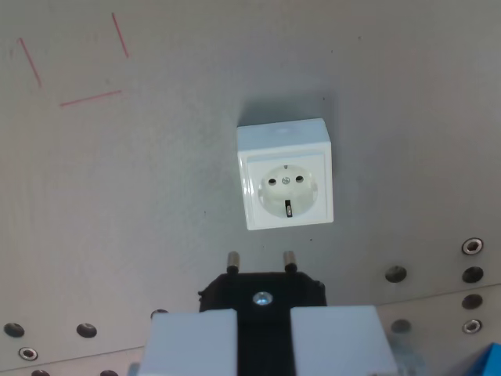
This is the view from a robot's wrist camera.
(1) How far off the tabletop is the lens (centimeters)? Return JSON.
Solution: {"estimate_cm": 32.9}
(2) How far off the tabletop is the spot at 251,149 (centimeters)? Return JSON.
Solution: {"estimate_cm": 4.4}
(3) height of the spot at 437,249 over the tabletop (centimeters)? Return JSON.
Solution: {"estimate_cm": 0.0}
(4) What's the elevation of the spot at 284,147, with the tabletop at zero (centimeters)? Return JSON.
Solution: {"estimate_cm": 4.5}
